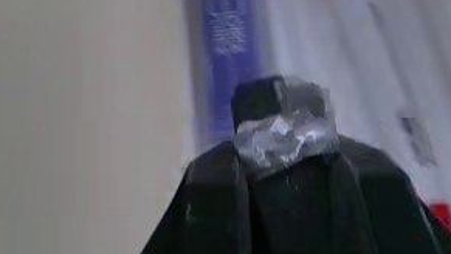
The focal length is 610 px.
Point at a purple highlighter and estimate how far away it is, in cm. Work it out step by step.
Position in the image: (225, 0)
Opposite edges: (190, 30), (266, 24)
Span in pixels = sqrt((266 - 190)^2 + (30 - 24)^2) = 76 px
True span: about 2.7 cm
Distance = focal length * true span / span in pixels = 610 * 2.7 / 76 = 21.7 cm
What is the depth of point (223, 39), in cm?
20.8
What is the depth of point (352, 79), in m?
0.210
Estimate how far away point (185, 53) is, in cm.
22.1
